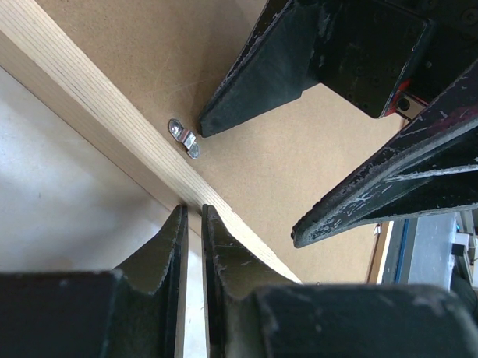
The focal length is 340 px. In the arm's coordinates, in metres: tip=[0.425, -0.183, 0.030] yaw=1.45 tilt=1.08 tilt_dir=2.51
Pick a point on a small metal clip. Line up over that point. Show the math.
Small metal clip: pixel (182, 135)
Where the gripper would land: (194, 214)
Gap right in the picture ≈ -0.001 m
Gap up in the picture ≈ 0.036 m
Picture right, in the arm's axes = (cos(yaw), sin(yaw)) = (cos(1.45), sin(1.45)) = (0.121, 0.993)
Picture up, in the arm's axes = (-sin(yaw), cos(yaw)) = (-0.993, 0.121)
Move = gap right · picture right + gap up · picture up = -0.001 · (0.121, 0.993) + 0.036 · (-0.993, 0.121) = (-0.036, 0.003) m
Goal = tip + move = (0.425, -0.183) + (-0.036, 0.003) = (0.389, -0.180) m
Distance to move = √((-0.036)² + 0.003²) = 0.036 m
Lined up before moving (within 0.02 m)? 0.036 ≥ 0.02, so no
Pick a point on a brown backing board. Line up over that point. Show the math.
Brown backing board: pixel (160, 33)
Where the gripper would land: (194, 214)
Gap right in the picture ≈ -0.014 m
Gap up in the picture ≈ 0.079 m
Picture right, in the arm's axes = (cos(yaw), sin(yaw)) = (cos(1.45), sin(1.45)) = (0.121, 0.993)
Picture up, in the arm's axes = (-sin(yaw), cos(yaw)) = (-0.993, 0.121)
Move = gap right · picture right + gap up · picture up = -0.014 · (0.121, 0.993) + 0.079 · (-0.993, 0.121) = (-0.080, -0.004) m
Goal = tip + move = (0.425, -0.183) + (-0.080, -0.004) = (0.345, -0.187) m
Distance to move = √((-0.080)² + (-0.004)²) = 0.080 m
Lined up before moving (within 0.02 m)? 0.080 ≥ 0.02, so no
